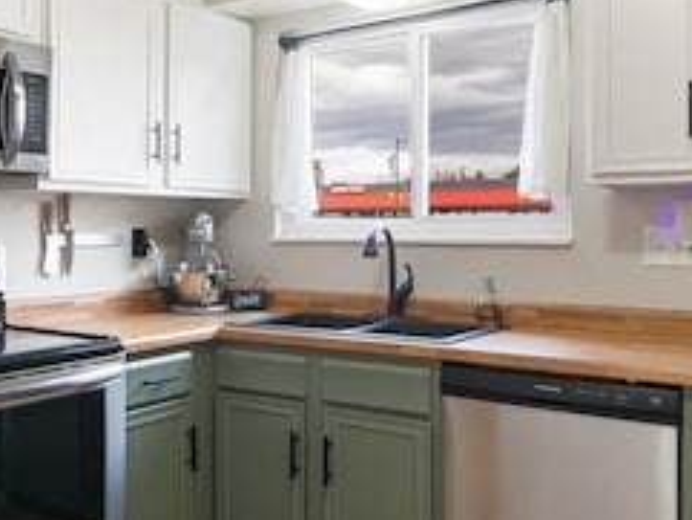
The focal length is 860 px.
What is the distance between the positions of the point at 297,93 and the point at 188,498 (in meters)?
1.75

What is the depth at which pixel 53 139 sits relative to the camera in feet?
9.03

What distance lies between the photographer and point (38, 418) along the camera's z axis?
2222 millimetres

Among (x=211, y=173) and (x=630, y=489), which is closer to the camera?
(x=630, y=489)

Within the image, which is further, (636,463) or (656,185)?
(656,185)

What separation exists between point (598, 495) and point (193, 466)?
129cm

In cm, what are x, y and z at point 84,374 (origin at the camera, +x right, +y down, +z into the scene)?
(-73, 32, 233)

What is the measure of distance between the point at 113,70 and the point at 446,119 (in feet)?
4.30

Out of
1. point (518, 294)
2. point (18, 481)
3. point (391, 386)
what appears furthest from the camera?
point (518, 294)

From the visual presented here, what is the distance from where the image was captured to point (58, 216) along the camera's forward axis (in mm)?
3112

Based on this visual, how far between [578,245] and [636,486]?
0.95 metres

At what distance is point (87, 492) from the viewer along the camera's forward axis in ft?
7.85

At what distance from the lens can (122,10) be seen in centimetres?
302

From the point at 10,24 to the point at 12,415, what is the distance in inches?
48.8

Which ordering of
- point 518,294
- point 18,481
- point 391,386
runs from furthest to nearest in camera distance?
point 518,294
point 391,386
point 18,481

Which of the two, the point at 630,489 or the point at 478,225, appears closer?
the point at 630,489

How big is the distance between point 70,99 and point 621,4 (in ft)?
5.75

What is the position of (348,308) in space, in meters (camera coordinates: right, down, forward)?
(-0.01, 0.19, 3.50)

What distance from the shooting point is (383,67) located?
11.8ft

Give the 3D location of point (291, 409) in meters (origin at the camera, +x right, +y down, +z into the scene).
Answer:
(-0.19, 0.49, 2.86)

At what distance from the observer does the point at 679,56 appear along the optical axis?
8.55ft

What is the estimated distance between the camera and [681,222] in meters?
2.87

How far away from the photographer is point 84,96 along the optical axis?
287 cm
